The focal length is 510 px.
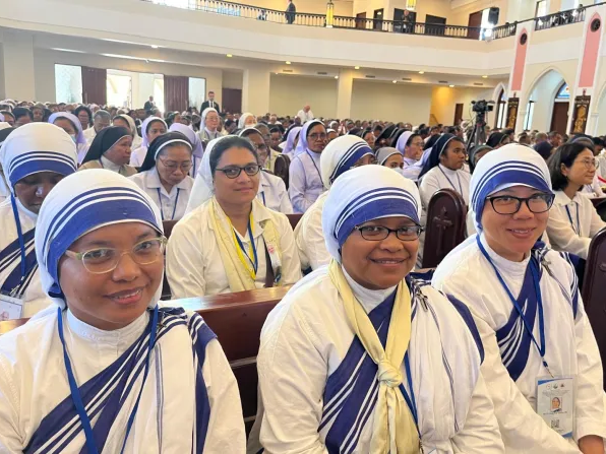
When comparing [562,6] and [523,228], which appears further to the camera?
[562,6]

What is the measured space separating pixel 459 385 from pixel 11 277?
6.10 feet

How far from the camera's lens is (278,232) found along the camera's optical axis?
2781mm

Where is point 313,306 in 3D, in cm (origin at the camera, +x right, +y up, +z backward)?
(3, -24, -158)

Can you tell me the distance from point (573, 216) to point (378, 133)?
29.4 feet

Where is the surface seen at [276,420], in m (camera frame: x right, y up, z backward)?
(-0.08, -0.56, -1.49)

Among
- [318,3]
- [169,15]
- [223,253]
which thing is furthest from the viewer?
[318,3]

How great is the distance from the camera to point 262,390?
1536mm

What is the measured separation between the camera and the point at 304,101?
81.9 ft

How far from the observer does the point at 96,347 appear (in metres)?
1.35

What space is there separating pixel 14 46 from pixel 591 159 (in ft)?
60.0

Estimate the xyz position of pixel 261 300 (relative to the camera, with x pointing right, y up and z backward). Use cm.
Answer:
(-16, -29, -203)

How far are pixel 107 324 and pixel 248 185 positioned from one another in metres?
1.37

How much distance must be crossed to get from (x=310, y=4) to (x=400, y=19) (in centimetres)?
502

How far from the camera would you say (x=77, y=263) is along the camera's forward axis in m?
1.27

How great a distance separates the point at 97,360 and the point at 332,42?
20.2 meters

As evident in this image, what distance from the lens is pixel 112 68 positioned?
20.8 meters

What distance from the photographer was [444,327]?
5.37 feet

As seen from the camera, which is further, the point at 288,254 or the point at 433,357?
the point at 288,254

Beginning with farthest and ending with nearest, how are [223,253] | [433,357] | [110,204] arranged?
[223,253]
[433,357]
[110,204]

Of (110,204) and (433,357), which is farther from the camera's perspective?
(433,357)

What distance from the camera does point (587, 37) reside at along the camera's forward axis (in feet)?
51.4

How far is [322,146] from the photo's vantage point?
18.6 ft
